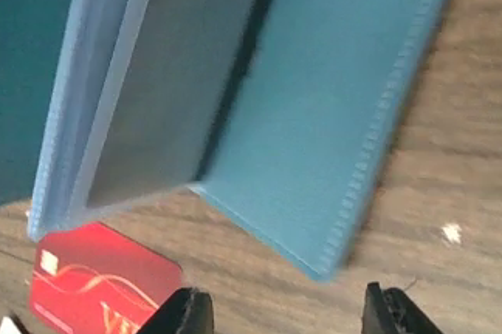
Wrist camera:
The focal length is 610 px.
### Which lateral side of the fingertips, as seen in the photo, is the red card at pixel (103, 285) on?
Left.

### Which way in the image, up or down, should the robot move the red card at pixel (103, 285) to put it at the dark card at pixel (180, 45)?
Up.

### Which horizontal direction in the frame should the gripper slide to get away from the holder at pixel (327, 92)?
Left.

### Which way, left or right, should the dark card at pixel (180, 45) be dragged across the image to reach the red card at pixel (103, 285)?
Left.

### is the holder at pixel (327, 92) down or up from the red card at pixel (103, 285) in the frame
Up.

